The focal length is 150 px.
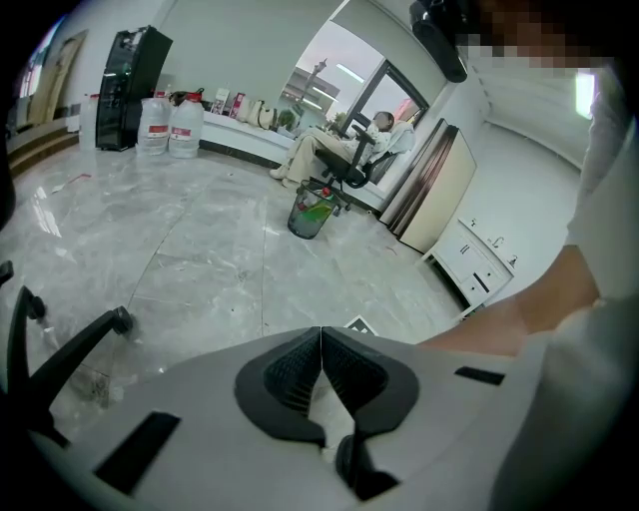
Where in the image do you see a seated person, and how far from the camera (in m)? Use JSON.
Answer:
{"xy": [350, 150], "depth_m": 1.251}

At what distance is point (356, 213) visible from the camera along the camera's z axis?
195.9 cm

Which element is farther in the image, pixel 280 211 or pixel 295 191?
pixel 295 191

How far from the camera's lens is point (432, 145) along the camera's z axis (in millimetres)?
1629

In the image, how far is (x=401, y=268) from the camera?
1332 mm

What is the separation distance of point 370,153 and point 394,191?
3.735ft

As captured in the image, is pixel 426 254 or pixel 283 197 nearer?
pixel 283 197

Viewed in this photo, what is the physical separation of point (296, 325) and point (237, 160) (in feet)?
5.952

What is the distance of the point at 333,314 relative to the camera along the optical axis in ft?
1.941

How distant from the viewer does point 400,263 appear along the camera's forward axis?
142.3 cm

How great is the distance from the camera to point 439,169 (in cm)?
160.1

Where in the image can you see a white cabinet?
[484, 263]

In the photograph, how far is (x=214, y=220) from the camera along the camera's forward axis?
63.8 centimetres

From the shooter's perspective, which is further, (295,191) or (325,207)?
(295,191)

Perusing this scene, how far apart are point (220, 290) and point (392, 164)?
2744 millimetres

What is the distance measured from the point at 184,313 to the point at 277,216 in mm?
751

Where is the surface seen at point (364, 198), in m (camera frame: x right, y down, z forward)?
(0.689, -0.885, 2.237)

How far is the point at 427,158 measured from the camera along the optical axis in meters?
1.746

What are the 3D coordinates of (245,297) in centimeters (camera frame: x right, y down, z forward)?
(-25.3, 14.6, 46.5)
